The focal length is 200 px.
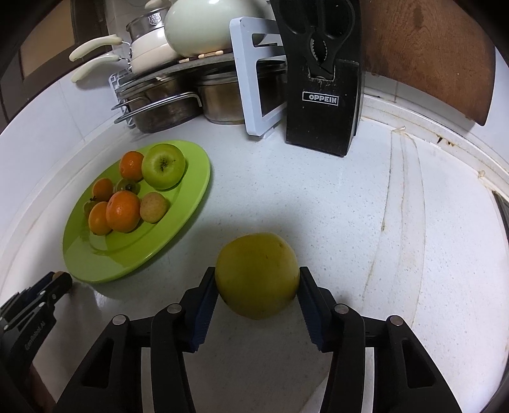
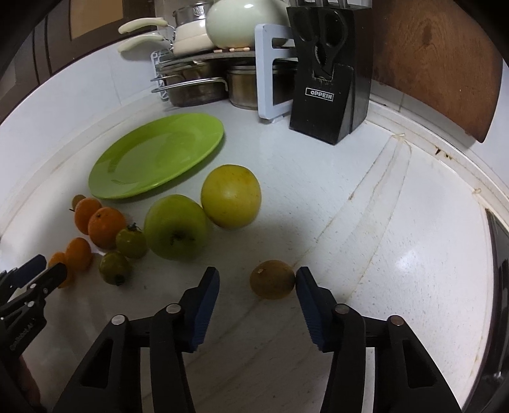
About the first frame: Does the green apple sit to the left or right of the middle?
Left
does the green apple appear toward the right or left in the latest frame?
Left
